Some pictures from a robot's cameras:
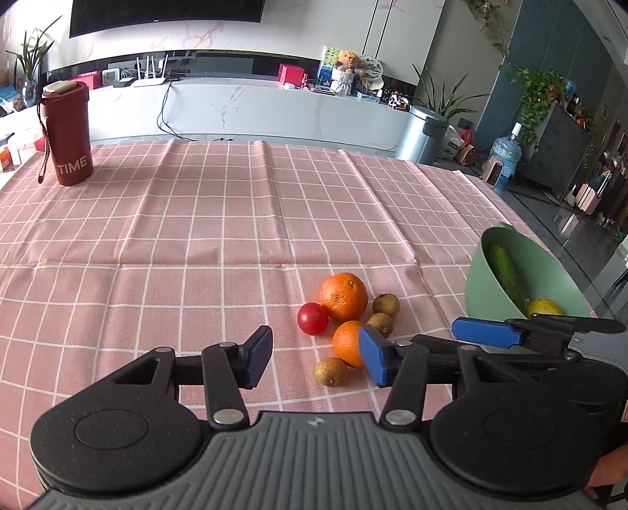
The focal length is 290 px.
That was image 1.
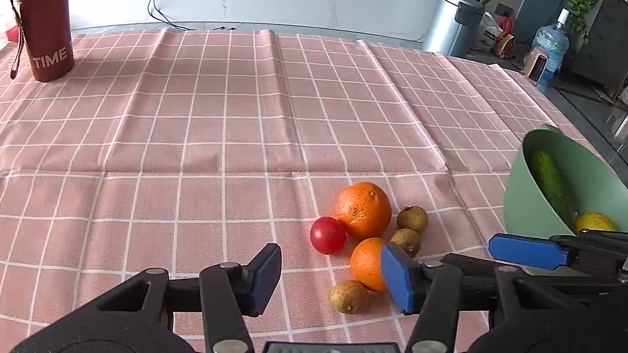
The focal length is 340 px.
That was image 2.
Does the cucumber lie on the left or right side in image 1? Right.
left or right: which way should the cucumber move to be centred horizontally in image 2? Left.
